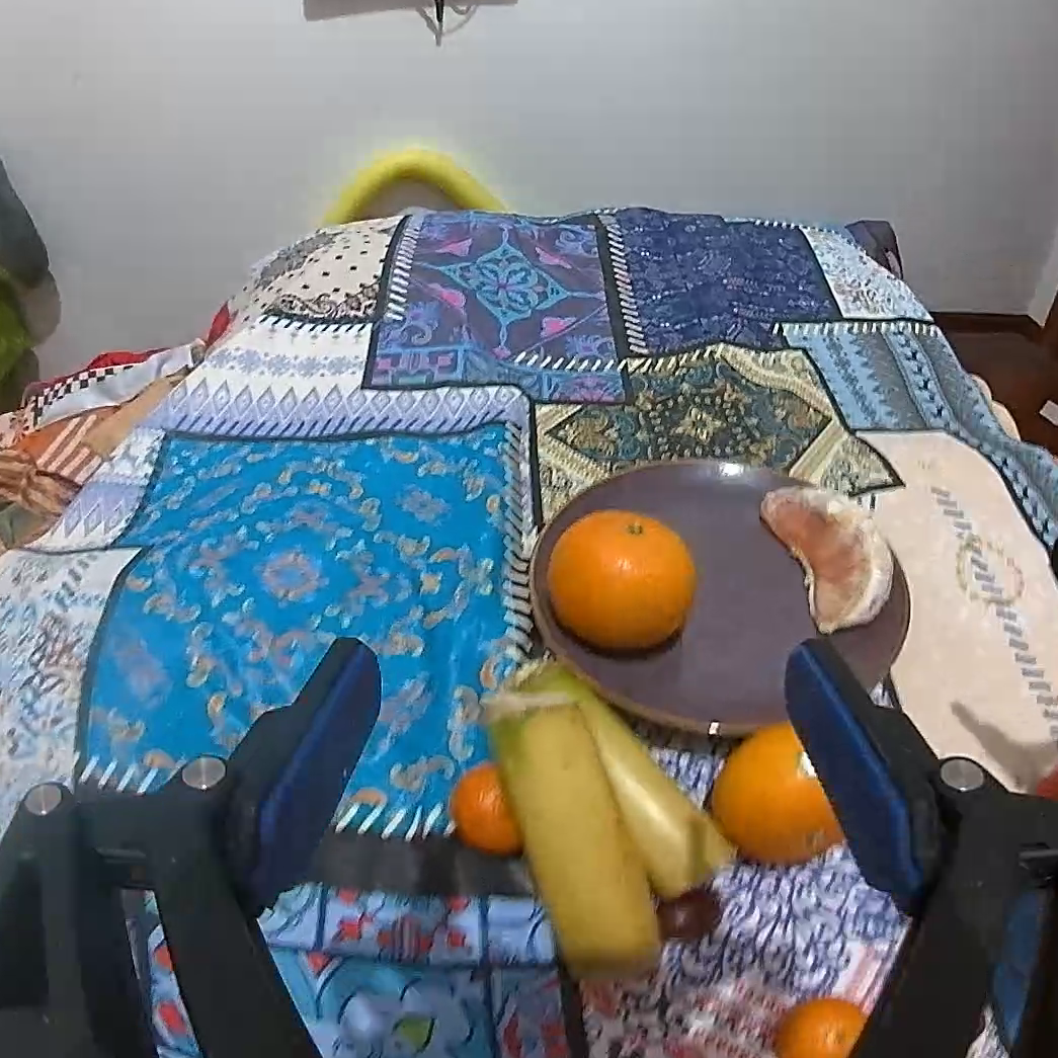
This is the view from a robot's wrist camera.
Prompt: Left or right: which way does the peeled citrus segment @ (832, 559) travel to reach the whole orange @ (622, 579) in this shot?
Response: left

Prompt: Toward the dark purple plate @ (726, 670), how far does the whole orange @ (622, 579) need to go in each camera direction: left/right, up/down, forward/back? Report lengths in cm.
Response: right 5.0, then down 4.6, then forward 1.5

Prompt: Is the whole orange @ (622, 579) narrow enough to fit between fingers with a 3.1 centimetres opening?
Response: No

